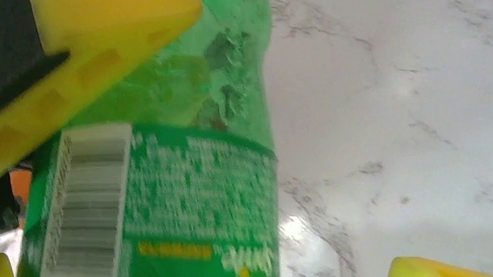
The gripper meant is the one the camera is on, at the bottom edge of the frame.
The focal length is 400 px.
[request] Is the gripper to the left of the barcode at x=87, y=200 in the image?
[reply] No
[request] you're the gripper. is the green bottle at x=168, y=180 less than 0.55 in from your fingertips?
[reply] No
